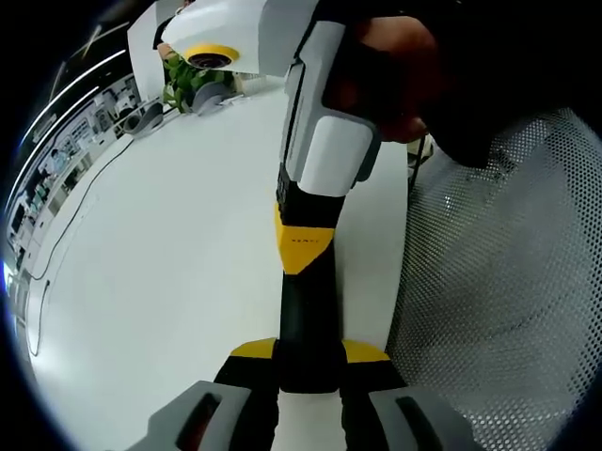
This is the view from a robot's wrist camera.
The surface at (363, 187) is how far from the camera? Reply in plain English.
Roughly 20.5 centimetres.
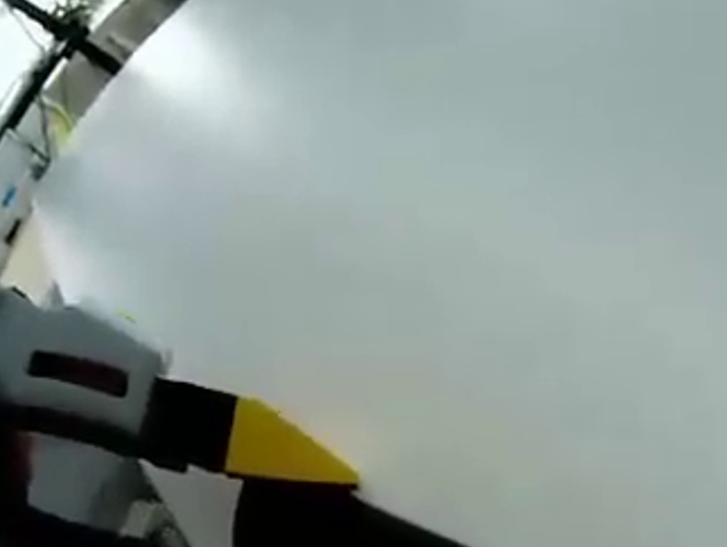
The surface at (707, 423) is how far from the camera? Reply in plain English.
Roughly 10.2 centimetres.
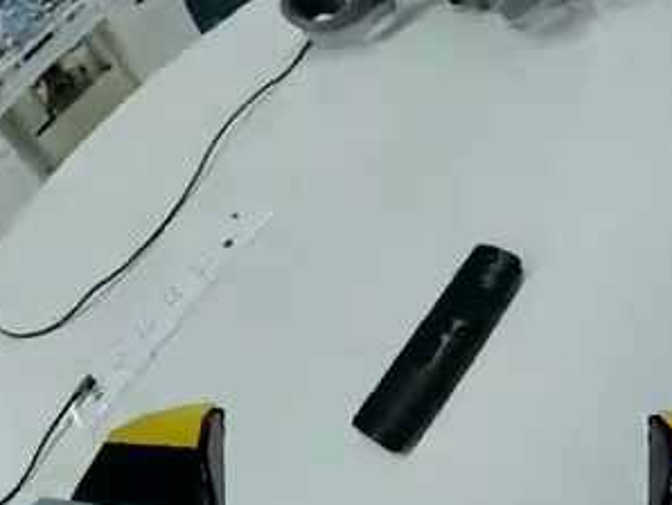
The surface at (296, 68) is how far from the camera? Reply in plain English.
Roughly 61.1 centimetres.
